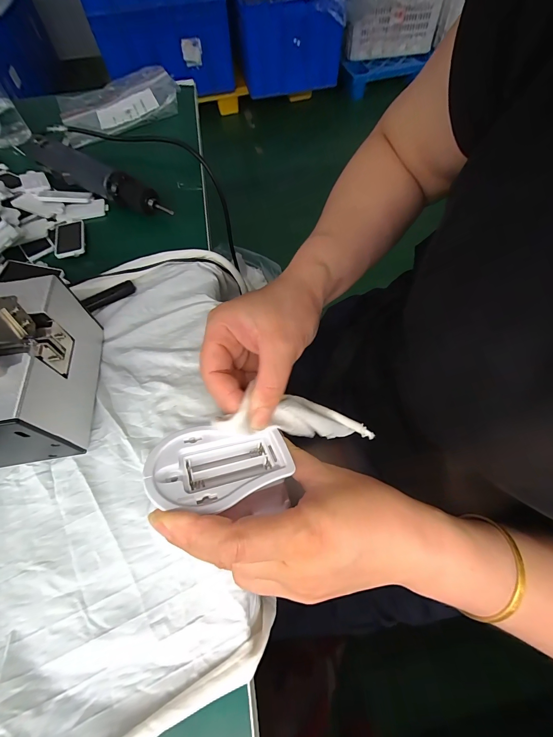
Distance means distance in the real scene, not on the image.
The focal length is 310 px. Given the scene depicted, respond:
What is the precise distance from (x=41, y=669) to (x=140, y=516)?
9.7 cm

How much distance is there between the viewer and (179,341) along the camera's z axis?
1.006 feet

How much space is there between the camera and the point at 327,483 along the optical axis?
19.8 cm

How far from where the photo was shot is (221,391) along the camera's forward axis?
0.712ft

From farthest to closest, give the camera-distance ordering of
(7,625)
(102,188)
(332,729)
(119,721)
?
(332,729), (102,188), (7,625), (119,721)

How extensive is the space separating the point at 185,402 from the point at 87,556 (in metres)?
0.129

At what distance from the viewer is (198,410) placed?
10.79 inches

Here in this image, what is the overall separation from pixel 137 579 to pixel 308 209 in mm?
1760

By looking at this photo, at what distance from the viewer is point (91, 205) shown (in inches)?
16.28

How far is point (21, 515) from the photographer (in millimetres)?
239

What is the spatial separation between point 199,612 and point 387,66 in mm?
2648

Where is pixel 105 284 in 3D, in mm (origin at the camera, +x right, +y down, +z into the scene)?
(-184, -90, 338)

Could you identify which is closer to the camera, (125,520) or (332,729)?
(125,520)

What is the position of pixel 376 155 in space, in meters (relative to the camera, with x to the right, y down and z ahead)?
(0.094, -0.200, 0.294)

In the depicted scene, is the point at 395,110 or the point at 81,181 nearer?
the point at 395,110

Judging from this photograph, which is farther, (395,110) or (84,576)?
(395,110)

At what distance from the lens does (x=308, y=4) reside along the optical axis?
5.224 feet

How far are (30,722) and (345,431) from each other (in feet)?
0.834

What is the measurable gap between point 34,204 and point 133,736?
20.74 inches

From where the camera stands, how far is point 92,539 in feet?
0.754

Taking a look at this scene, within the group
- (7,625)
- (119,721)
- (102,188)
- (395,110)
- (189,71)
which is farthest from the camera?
(189,71)

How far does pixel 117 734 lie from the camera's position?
0.577 ft

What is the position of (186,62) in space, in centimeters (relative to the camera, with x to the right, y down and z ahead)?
(-50.4, -171.4, 175.4)
